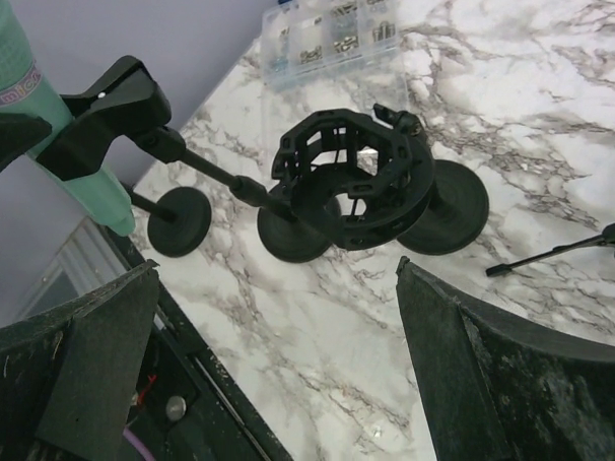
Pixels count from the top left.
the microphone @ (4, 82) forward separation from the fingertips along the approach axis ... 8 centimeters
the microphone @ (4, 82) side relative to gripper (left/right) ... Left
